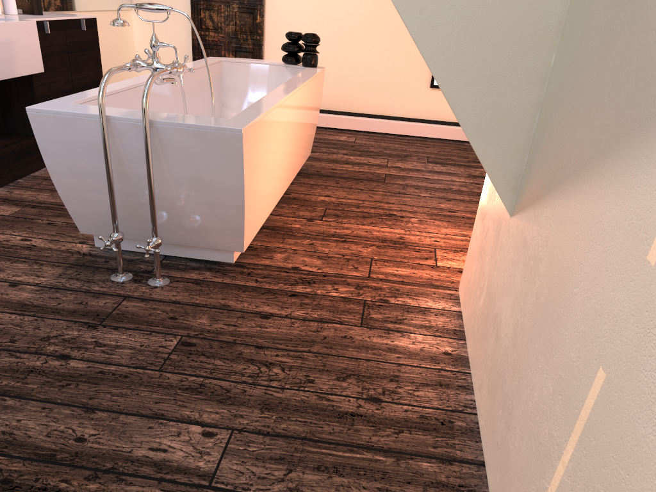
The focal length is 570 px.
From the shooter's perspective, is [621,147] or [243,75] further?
[243,75]

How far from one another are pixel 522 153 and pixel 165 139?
4.04 feet

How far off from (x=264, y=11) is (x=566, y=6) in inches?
163

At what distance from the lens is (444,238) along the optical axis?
9.72ft

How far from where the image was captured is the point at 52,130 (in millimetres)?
2088

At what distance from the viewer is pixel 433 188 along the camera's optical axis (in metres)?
3.76

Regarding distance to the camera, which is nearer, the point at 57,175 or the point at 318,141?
the point at 57,175

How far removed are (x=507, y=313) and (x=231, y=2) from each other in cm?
444

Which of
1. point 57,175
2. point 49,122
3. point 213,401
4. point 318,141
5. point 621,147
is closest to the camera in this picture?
point 621,147

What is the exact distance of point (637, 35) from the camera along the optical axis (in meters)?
0.94

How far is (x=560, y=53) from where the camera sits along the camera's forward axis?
4.56 ft

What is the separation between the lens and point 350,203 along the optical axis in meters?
3.36

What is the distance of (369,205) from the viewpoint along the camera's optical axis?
132 inches

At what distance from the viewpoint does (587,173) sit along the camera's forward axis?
107 cm

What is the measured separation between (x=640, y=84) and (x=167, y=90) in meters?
2.61

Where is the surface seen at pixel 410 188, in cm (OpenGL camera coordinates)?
(54, 53, -373)

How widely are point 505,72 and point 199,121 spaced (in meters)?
1.08

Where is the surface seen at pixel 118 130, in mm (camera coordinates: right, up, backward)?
(-755, 499, -2049)

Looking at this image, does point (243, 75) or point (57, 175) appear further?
point (243, 75)

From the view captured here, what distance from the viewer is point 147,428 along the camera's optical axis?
1566mm

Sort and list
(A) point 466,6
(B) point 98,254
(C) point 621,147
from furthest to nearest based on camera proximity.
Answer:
(B) point 98,254
(A) point 466,6
(C) point 621,147

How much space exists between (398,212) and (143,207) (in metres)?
1.53

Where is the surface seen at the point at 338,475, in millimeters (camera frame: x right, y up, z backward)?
(27, -536, -1471)
